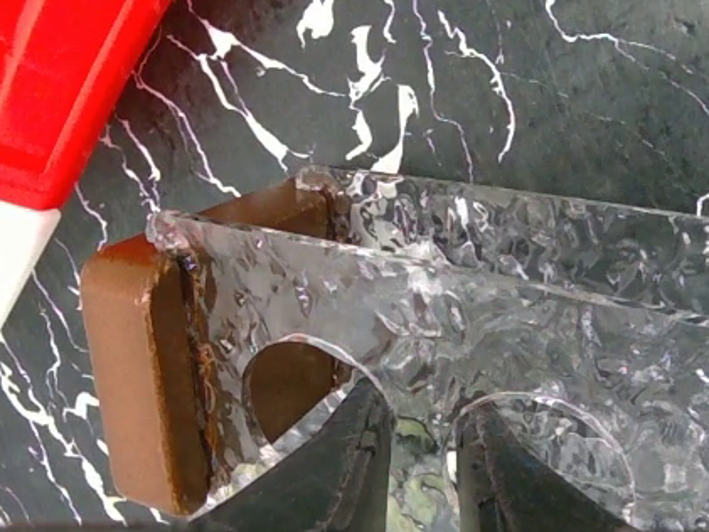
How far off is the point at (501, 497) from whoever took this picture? 82 mm.
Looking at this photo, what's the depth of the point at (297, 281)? 135 mm.
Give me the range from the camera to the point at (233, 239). 140 mm.
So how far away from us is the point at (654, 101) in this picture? 166 mm.
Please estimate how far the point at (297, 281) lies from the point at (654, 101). 96 mm.
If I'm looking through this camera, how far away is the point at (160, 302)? 143 mm.
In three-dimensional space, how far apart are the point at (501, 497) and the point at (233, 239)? 77 mm.
